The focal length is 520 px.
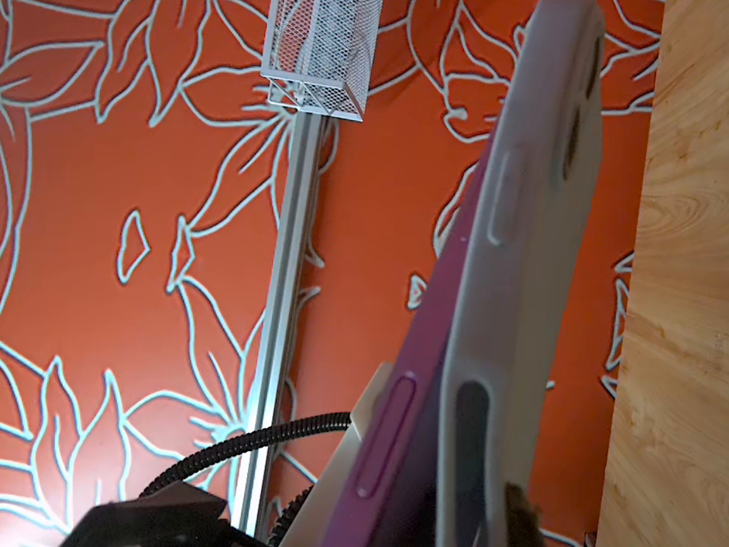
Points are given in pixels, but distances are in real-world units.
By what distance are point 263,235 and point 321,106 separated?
0.17 meters

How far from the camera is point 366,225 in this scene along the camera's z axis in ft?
2.25

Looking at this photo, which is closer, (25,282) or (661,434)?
(661,434)

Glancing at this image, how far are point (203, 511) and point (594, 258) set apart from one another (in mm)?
555

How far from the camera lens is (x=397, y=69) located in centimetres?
66.9

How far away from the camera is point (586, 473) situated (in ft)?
2.12

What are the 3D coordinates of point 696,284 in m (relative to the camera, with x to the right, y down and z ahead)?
(0.284, 0.011, 0.402)

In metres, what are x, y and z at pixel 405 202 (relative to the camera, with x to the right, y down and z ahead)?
(0.057, -0.087, 0.675)

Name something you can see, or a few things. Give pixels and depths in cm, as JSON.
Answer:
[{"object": "phone case", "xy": [522, 281], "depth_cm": 7.5}]

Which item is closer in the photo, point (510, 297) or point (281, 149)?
point (510, 297)

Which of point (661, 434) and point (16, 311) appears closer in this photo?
point (661, 434)

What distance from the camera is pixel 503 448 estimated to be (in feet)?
0.24

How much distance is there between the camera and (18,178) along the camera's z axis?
0.76 m

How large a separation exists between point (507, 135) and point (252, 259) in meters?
0.65

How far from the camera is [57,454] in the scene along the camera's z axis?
0.77 m

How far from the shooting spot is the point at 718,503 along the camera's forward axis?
340 mm

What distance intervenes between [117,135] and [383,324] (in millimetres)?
408

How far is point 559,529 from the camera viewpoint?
655mm
